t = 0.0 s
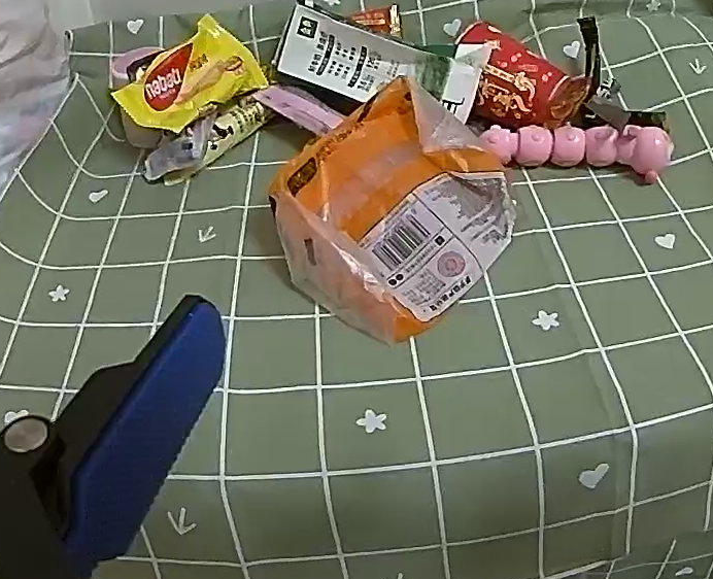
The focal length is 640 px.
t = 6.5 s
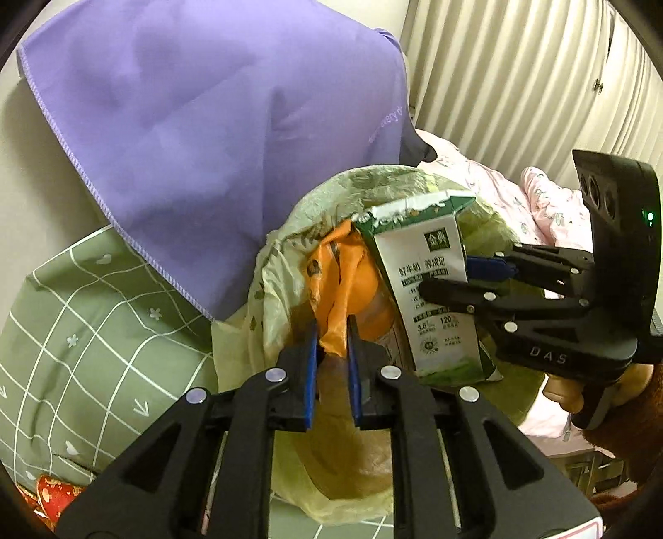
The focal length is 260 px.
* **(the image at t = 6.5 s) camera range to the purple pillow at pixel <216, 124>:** 0.141 metres.
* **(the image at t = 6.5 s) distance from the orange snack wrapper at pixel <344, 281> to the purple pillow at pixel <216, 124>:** 0.134 metres.
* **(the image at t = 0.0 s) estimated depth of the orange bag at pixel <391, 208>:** 0.372 metres.
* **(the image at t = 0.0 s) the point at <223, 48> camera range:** 0.473 metres.
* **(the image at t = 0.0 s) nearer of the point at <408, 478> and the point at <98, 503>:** The point at <98, 503>.
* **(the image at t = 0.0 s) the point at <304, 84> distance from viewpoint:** 0.459 metres.
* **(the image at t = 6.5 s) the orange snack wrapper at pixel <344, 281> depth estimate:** 0.141 metres.
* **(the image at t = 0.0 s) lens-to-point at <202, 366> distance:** 0.110 metres.
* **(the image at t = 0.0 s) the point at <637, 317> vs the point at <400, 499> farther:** The point at <637, 317>.
